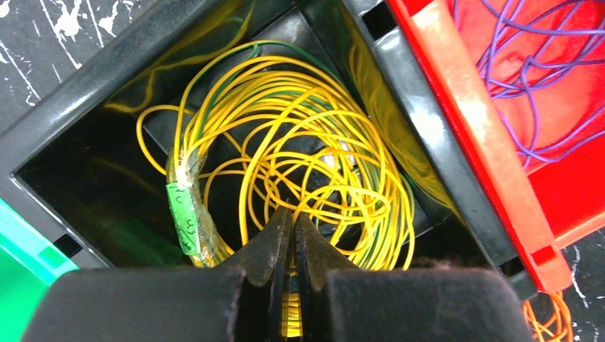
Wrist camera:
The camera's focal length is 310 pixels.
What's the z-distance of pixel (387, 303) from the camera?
3.1 centimetres
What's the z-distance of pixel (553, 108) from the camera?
15.7 centimetres
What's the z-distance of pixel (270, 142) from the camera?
16.1 centimetres
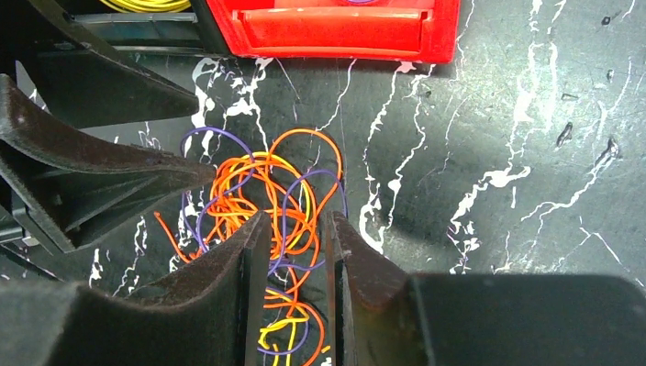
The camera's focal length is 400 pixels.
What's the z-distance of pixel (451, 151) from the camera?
22.1 centimetres
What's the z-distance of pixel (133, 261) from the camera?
30.7 centimetres
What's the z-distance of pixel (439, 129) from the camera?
22.1 centimetres
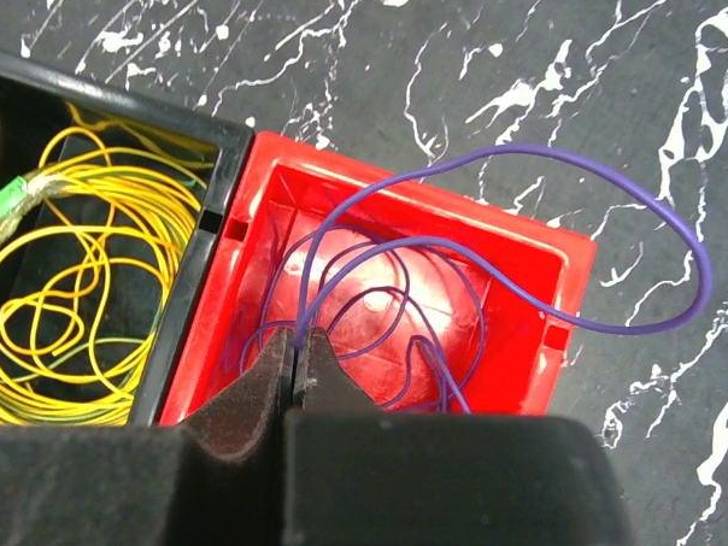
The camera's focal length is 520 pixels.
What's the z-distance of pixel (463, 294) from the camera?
25.0 centimetres
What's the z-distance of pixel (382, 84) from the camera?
25.9 centimetres
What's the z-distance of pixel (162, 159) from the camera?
23.5 centimetres
